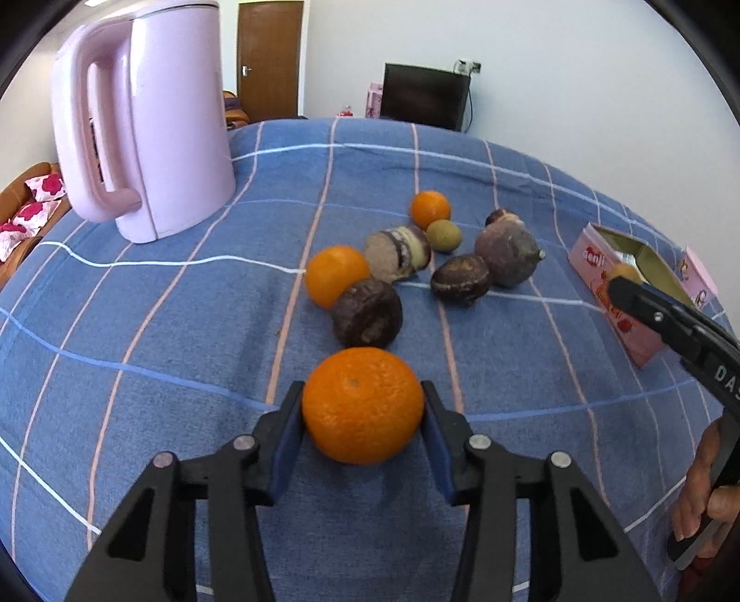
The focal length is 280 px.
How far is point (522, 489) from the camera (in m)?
0.060
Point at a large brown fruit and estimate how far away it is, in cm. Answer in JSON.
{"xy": [507, 247], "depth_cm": 16.9}
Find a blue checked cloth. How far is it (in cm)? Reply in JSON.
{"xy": [134, 352], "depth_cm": 12.1}
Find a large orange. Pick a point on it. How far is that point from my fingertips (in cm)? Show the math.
Where the fingertips would meet: pixel (361, 390), depth: about 13.1 cm
Large orange: pixel (363, 398), depth: about 9.2 cm
Forward = object depth - fingertip depth = 9.2 - 13.1 = -3.9 cm
Right of the fingertips: about 0.1 cm
Down from the fingertips: about -0.8 cm
Distance = sqrt(forward^2 + right^2 + down^2) = sqrt((-3.9)^2 + 0.1^2 + (-0.8)^2) = 4.0 cm
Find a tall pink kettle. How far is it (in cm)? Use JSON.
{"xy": [178, 143], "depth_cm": 15.9}
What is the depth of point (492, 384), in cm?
13.8
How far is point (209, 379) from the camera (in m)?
0.121
